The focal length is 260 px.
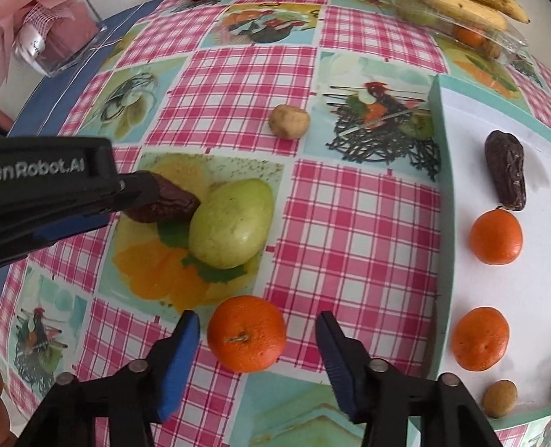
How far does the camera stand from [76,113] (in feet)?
0.74

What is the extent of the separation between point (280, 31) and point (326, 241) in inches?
8.45

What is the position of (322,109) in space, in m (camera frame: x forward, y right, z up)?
(0.174, 0.035, 0.083)

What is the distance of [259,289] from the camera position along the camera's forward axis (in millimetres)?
140

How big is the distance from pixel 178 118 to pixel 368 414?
22.1cm

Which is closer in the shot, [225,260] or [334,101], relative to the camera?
[225,260]

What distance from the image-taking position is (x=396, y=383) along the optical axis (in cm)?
6.3

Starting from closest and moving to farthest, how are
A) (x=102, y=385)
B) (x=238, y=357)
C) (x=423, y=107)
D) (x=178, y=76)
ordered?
(x=102, y=385), (x=238, y=357), (x=423, y=107), (x=178, y=76)

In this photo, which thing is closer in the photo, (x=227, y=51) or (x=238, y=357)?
(x=238, y=357)

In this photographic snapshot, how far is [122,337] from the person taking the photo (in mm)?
138

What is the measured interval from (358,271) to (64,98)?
1.399 feet

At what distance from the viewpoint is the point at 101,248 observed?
16.1cm

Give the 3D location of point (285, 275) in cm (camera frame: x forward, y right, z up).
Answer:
(14.1, 0.6, -2.9)

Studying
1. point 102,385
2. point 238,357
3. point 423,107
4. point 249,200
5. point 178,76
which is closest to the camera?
point 102,385

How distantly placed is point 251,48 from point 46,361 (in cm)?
34.1

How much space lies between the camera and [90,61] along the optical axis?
27.3cm

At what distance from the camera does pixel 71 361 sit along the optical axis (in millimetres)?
132

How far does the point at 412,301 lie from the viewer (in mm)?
128

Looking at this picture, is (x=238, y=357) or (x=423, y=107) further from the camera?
(x=423, y=107)

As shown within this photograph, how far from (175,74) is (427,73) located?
23.4cm

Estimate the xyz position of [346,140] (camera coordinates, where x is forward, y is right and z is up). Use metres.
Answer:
(0.163, 0.048, 0.056)

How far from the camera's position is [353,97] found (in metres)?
0.17
